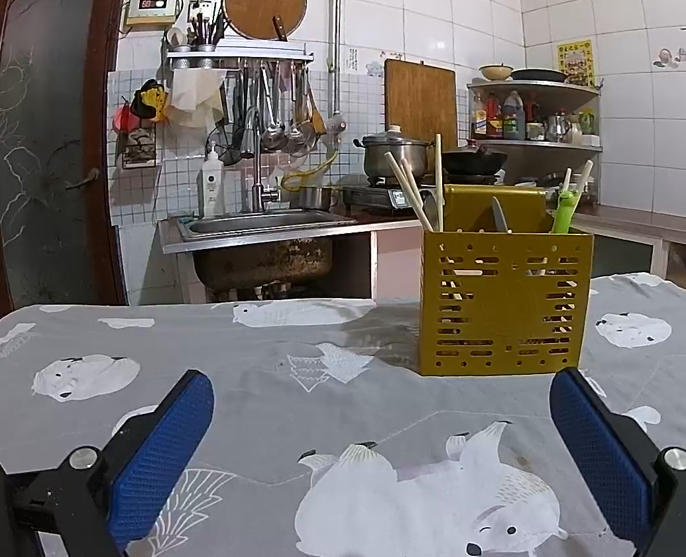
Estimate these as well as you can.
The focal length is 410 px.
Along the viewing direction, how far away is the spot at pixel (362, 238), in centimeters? 126.0 centimeters
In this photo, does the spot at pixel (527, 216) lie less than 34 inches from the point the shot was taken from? Yes
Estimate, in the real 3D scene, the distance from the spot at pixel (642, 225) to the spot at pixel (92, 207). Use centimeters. 207.0 centimeters
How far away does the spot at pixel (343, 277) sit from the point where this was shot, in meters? 1.401 meters
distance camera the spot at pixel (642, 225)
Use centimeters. 121.4 centimeters
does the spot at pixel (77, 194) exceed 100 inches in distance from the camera No
